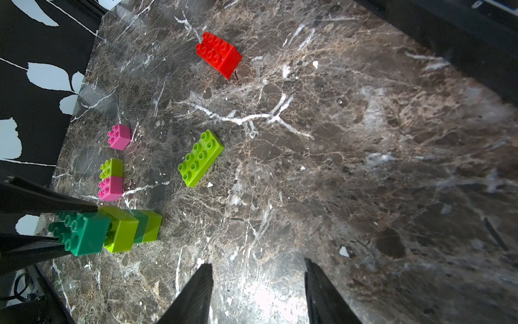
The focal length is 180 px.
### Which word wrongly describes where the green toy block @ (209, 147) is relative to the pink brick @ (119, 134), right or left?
left

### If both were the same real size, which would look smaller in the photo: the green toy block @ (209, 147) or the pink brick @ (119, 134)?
the pink brick

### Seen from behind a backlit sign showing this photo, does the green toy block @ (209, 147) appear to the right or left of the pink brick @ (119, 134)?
left

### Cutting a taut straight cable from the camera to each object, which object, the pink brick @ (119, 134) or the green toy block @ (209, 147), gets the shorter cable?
the green toy block

